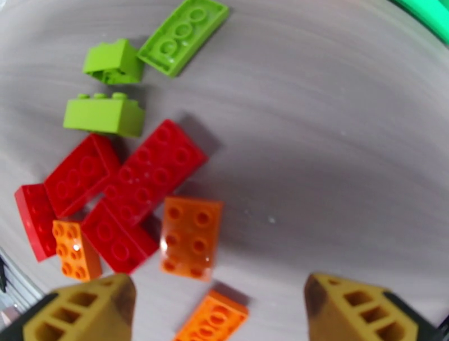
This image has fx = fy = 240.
1. Which way across the photo must the red lego seen at [83, 174] be dragged so that it reaches the long green brick seen at [170, 47]? Answer right or left.
right
2. If the robot picked up the red lego seen at [83, 174], would it need to carry it left or right to reach the orange lego seen at [191, 221]?
right
3. Can you tell me if the red lego seen at [83, 174] is right or left of the orange brick seen at [219, 316] in this shot?
left
4. Which is it in the photo: is the long green brick seen at [170, 47] up or down from the orange lego seen at [191, 221]?
up
